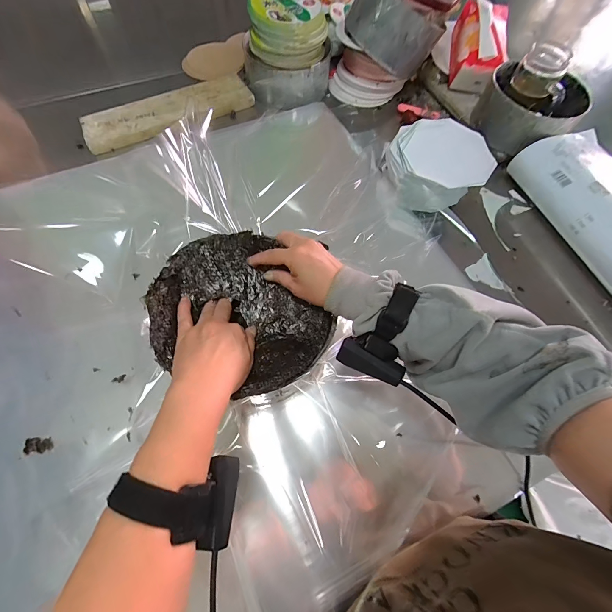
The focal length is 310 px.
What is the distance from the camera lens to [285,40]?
0.572 metres

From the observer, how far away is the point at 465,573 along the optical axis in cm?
22.5

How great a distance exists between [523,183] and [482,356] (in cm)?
49.4

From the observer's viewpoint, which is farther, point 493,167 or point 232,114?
point 232,114

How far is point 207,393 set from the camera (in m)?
0.258

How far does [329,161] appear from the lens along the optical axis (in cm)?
72.0

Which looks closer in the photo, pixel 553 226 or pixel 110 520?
pixel 110 520

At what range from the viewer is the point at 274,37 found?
0.575 metres

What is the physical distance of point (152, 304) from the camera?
0.324 m

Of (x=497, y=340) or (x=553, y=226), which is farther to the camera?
(x=553, y=226)

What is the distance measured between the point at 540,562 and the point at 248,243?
36.3 cm

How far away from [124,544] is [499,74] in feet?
2.952

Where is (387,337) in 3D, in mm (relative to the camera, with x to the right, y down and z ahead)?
(82, 32, 312)

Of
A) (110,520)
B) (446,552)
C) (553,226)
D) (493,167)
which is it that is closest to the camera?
(110,520)

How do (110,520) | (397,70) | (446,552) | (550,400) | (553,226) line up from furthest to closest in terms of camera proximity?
1. (397,70)
2. (553,226)
3. (446,552)
4. (550,400)
5. (110,520)

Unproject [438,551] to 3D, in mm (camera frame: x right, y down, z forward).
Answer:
(116, 215, 271)

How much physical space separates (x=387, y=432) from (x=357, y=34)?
0.756m

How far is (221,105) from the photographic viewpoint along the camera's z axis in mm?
645

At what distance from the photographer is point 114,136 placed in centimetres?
59.0

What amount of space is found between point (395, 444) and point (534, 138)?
1.966 ft

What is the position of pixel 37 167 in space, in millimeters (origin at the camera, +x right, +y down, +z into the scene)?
(-851, -440, 981)

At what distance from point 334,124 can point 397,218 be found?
0.265 metres

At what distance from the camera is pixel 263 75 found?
629mm
